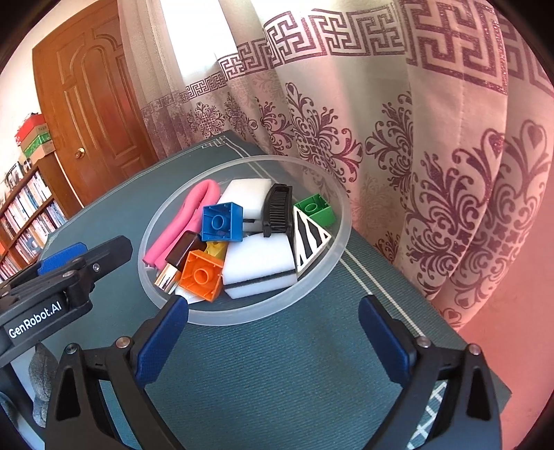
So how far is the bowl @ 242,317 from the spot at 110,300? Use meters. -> Approx. 0.200 m
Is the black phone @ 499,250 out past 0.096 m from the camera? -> No black phone visible
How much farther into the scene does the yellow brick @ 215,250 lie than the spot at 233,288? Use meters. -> Approx. 0.027 m
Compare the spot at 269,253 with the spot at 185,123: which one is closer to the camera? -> The spot at 269,253
